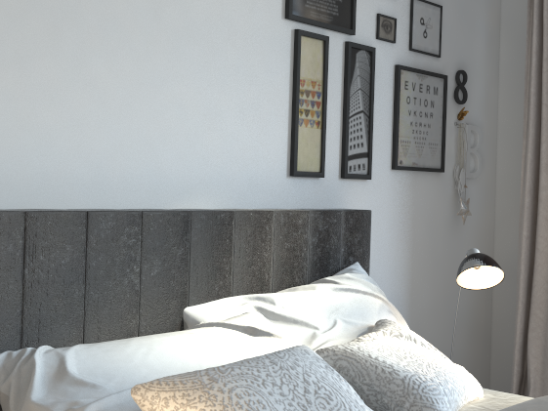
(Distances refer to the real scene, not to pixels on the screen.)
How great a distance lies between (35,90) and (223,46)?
2.21ft

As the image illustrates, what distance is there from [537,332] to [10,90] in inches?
92.4

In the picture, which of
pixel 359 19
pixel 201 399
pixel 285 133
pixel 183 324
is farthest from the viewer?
pixel 359 19

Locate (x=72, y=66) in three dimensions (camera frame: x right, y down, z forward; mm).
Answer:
(-529, -367, 2324)

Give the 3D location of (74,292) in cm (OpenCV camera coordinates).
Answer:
(-48, 21, 217)

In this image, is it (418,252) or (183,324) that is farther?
(418,252)

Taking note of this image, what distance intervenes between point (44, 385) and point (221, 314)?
64 cm

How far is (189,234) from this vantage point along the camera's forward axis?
95.6 inches

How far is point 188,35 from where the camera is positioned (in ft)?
8.54

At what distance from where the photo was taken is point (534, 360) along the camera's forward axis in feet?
11.6

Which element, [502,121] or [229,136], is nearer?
[229,136]

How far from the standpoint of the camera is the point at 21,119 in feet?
7.30

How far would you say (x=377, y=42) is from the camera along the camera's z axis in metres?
3.29

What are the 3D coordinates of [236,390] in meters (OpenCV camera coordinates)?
(-0.07, 0.37, 1.76)

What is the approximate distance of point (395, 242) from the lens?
3.43 meters

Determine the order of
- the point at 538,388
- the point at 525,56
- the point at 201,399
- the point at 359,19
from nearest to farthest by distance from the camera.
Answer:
the point at 201,399, the point at 359,19, the point at 538,388, the point at 525,56

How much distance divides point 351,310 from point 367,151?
32.3 inches

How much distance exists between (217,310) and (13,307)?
1.99 feet

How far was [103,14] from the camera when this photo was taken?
2.38m

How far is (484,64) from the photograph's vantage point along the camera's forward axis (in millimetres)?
3896

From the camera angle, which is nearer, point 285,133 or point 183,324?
point 183,324

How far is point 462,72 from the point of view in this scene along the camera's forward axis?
3.72 meters

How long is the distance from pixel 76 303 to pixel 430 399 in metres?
0.89
